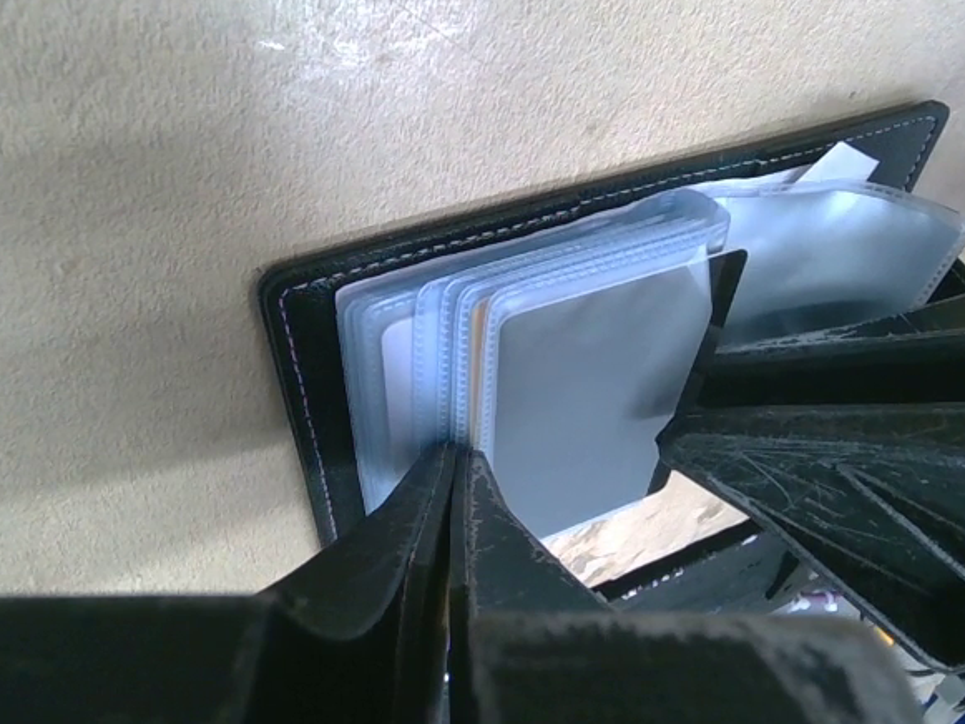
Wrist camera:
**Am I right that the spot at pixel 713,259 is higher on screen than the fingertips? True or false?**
True

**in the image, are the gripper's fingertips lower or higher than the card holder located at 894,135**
Lower

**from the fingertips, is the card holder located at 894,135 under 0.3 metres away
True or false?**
True

